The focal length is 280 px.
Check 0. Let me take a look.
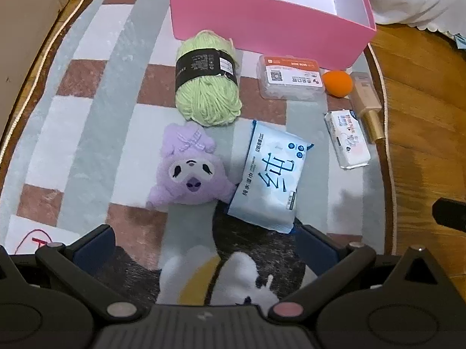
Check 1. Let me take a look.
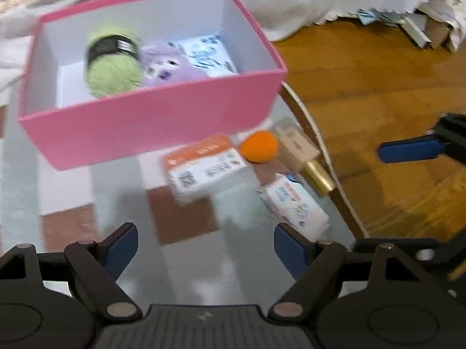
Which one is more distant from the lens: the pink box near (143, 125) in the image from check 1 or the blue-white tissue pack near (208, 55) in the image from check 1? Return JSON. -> {"result": "blue-white tissue pack"}
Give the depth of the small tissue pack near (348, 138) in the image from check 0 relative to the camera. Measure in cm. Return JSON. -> {"result_cm": 34}
